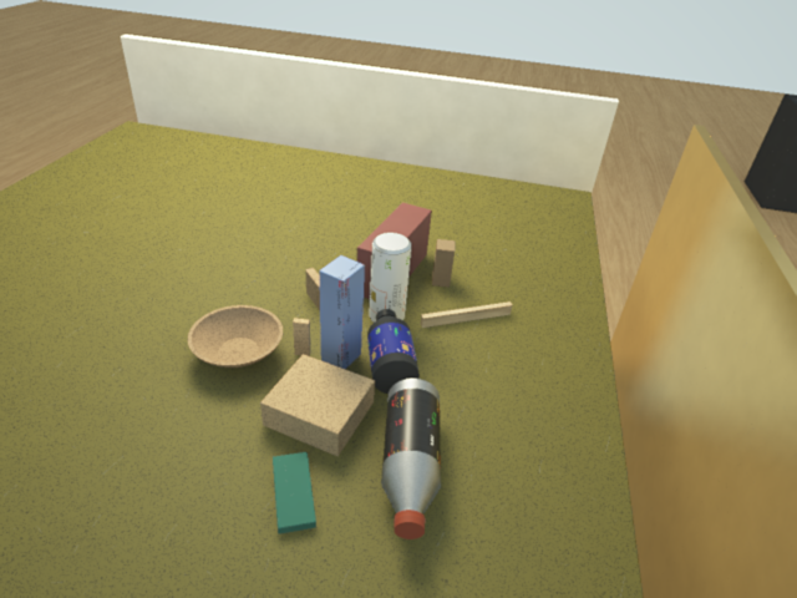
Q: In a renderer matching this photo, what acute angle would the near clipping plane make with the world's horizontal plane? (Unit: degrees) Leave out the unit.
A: 53
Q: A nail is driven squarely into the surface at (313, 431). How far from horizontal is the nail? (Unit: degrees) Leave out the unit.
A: 1
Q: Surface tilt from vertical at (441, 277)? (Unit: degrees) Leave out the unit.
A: 0
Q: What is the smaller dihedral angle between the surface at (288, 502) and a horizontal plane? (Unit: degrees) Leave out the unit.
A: 0
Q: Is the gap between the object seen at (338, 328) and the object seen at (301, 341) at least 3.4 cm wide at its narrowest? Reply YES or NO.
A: NO
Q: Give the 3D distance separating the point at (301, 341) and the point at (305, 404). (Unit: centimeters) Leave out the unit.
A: 12.6
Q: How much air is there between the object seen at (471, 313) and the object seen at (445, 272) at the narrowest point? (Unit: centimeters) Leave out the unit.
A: 8.0
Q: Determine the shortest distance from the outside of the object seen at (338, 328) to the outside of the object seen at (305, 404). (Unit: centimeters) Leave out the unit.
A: 3.0
